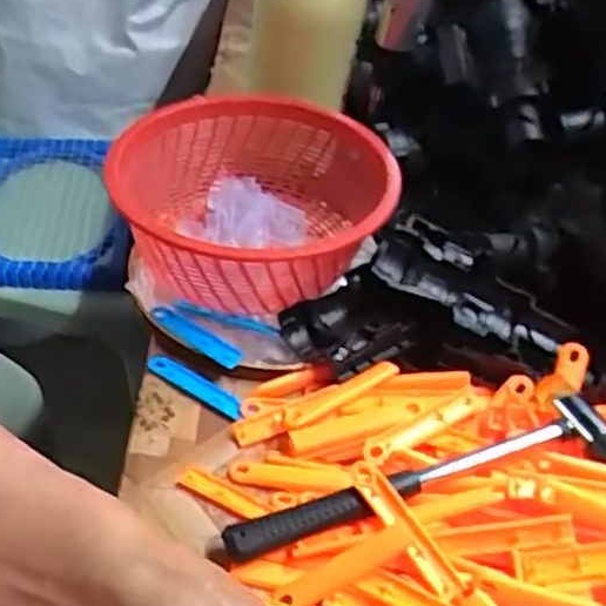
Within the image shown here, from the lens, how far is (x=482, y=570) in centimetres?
37.1

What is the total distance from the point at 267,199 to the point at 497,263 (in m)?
0.172

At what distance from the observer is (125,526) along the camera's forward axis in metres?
0.258

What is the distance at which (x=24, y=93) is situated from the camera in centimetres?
116.4

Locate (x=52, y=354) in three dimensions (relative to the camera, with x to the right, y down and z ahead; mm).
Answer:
(-330, 67, 960)

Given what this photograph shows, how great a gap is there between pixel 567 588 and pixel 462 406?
113 mm

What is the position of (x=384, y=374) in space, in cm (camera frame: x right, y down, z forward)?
(4.6, 4.4, 46.2)

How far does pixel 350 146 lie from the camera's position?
22.35 inches

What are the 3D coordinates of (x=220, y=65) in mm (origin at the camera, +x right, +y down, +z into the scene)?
(-87, -234, 785)

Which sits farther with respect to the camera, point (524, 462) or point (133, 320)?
point (133, 320)

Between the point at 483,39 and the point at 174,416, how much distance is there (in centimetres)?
34.3

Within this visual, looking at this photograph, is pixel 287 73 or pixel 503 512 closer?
pixel 503 512

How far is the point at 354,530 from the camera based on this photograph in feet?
1.238

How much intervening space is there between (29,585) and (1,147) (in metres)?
0.996

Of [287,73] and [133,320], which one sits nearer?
[287,73]

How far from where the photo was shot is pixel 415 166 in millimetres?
573

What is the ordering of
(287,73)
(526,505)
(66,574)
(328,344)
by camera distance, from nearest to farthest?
(66,574) < (526,505) < (328,344) < (287,73)

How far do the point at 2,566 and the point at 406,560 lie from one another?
196 millimetres

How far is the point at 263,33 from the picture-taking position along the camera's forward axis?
2.127ft

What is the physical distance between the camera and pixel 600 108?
21.83 inches

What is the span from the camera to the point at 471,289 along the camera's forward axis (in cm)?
50.1

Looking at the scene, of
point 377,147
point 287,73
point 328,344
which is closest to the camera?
point 328,344

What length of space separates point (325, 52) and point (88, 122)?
26.92 inches
